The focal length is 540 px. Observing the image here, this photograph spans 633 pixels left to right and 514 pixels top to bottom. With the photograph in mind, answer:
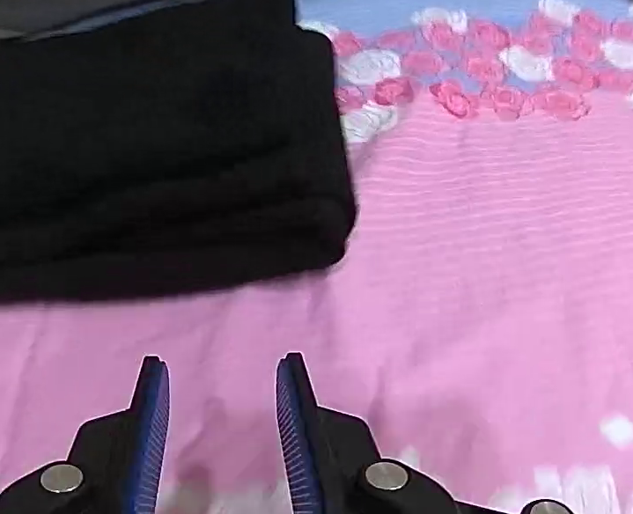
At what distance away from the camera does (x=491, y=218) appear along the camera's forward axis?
0.767 ft

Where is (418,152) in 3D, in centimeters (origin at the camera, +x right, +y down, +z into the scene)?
(5.2, -5.1, 26.4)

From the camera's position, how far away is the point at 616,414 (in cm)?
16.7

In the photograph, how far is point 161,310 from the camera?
209 mm

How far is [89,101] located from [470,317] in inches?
7.54

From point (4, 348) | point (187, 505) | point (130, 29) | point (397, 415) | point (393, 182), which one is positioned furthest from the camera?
point (130, 29)

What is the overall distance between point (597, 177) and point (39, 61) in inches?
12.41

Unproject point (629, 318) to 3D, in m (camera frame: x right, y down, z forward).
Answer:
(0.128, 0.025, 0.193)

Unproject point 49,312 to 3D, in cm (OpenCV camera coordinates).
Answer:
(-11.3, 2.4, 21.1)

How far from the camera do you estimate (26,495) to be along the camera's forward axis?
0.07 metres

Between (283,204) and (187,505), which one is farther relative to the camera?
(283,204)

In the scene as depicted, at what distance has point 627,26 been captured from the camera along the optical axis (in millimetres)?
350

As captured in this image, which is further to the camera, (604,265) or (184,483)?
(604,265)

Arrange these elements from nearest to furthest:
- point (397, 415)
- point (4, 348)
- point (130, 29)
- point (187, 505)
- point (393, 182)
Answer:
1. point (187, 505)
2. point (397, 415)
3. point (4, 348)
4. point (393, 182)
5. point (130, 29)

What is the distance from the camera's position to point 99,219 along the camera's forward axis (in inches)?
7.80

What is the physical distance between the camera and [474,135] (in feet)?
0.90

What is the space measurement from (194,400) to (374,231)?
4.10 inches

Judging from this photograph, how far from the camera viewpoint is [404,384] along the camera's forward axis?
0.18m

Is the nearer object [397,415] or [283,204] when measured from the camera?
[397,415]

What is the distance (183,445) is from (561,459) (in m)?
0.13

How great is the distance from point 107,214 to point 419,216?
0.433 ft

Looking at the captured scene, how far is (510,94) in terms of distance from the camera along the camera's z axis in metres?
0.30

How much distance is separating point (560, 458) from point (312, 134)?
0.15 metres
